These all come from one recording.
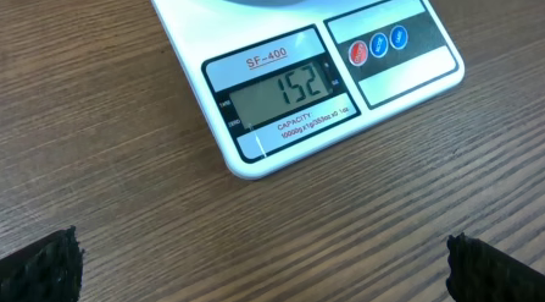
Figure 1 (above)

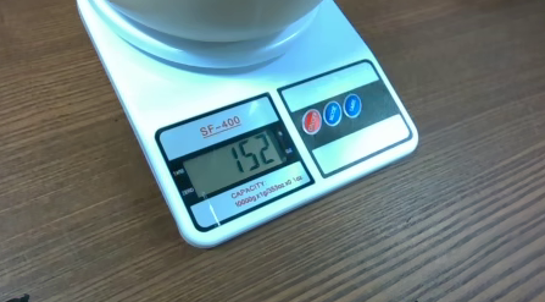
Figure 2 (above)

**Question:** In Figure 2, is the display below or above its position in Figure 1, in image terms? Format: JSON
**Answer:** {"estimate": "below"}

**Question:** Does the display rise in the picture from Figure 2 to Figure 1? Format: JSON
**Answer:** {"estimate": "yes"}

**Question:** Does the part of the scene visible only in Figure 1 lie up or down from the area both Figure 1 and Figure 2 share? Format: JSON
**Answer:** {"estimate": "down"}

